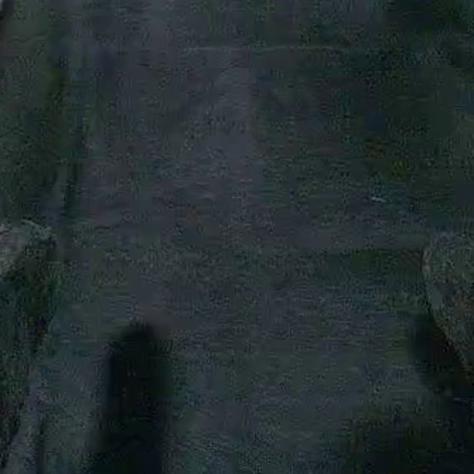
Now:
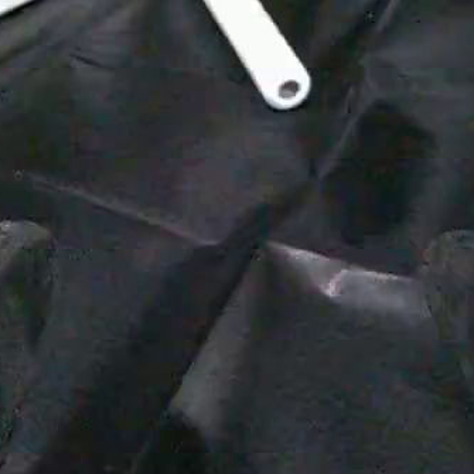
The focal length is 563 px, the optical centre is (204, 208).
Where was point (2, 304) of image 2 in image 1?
on the gripper
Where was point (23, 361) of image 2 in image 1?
on the gripper
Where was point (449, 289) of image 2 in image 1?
on the gripper
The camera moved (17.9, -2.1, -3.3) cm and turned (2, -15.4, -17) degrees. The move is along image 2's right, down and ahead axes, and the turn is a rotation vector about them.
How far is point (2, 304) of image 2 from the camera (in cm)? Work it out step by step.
Match in image 1: it moves with the camera, so can't triangulate
Depth ≈ 7.7 cm
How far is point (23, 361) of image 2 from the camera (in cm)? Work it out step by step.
Match in image 1: it moves with the camera, so can't triangulate
Depth ≈ 8.4 cm
